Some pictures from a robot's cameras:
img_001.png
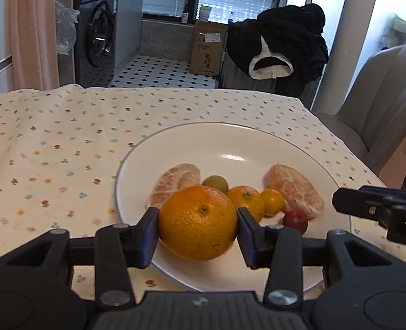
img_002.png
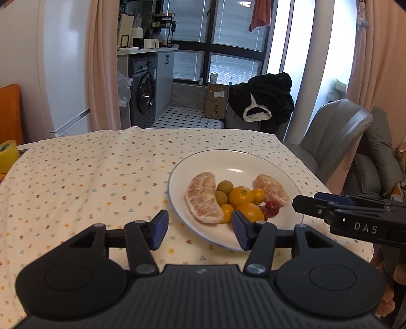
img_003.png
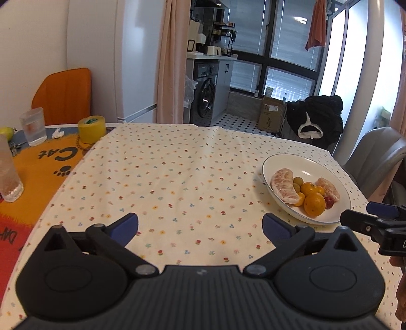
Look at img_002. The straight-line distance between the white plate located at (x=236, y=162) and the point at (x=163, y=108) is 2.33 metres.
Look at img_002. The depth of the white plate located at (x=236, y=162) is 0.35 metres.
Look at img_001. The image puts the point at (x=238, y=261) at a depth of 0.22 metres.
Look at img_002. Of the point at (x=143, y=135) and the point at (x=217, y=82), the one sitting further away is the point at (x=217, y=82).
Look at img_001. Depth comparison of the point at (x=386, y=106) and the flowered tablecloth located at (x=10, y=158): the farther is the point at (x=386, y=106).
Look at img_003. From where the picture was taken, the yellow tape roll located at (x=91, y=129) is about 0.42 metres away.
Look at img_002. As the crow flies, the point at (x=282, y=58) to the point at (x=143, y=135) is 1.76 metres.
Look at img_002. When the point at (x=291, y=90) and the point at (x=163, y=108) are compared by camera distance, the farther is the point at (x=163, y=108).
